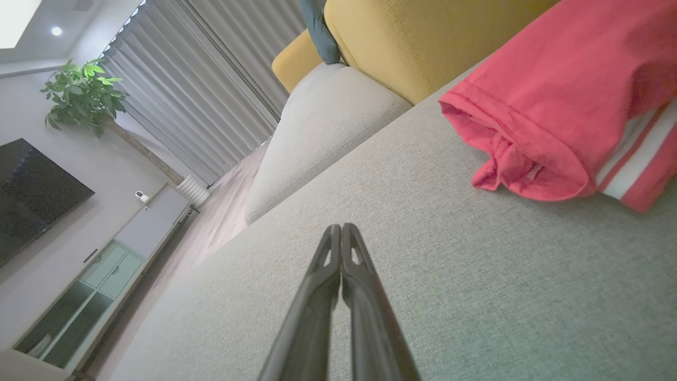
Prompt: Camera distance of the spot at pixel 523,124? [cm] Answer in a sentence.
Response: I'd estimate 17 centimeters.

Prompt: distance from camera to the plant located at 84,95? [cm] Tell me briefly.
Response: Roughly 258 centimeters from the viewpoint.

Prompt: How far are the plant located at 84,95 and the garment located at 571,100 from each other? [cm] Tell me briefly.
Response: 386 centimeters or so.

Prompt: Estimate depth: the garment located at 571,100. [cm] Tell me briefly.
Response: Maybe 15 centimeters.

Prompt: If I'm looking through this camera, how far away is the spot at pixel 75,23? [cm] Answer in a sentence.
Response: Its depth is about 278 centimeters.

Prompt: Distance of the spot at pixel 154,146 from the lens? [cm] Answer in a sentence.
Response: Its depth is about 360 centimeters.

